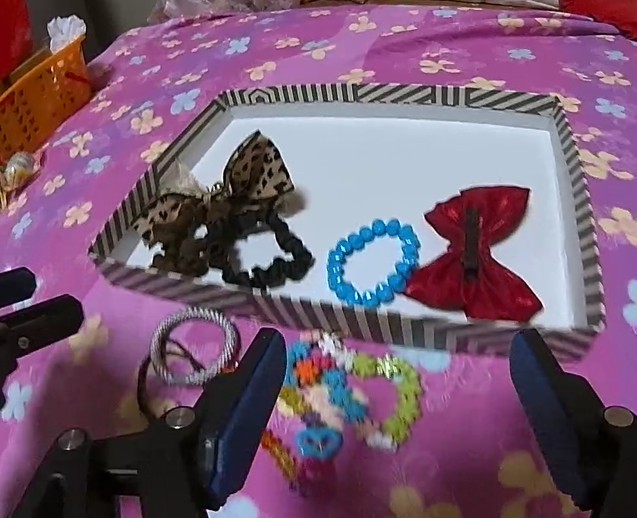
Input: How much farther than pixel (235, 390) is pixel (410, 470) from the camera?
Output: 7.7 cm
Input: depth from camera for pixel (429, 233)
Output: 25.4 cm
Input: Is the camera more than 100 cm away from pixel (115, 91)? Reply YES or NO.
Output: NO
